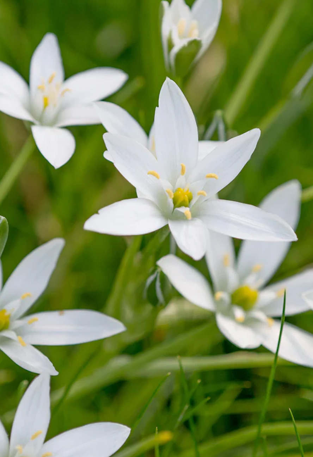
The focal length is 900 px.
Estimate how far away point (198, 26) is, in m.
0.182
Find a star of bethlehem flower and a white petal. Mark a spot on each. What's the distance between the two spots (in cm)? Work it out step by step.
Star of bethlehem flower: at (183, 184), depth ≈ 16.4 cm
White petal: at (68, 327), depth ≈ 16.1 cm
Gap in the image plane ≈ 3.3 cm
Depth gap = 16.4 - 16.1 = 0.3 cm
Straight-line distance = √(gap in the image plane² + depth gap²) = √(3.3² + 0.3²) = 3.3 cm
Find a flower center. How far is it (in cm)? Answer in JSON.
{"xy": [245, 297], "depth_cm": 18.1}
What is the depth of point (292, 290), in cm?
18.2
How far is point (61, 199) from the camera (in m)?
0.227
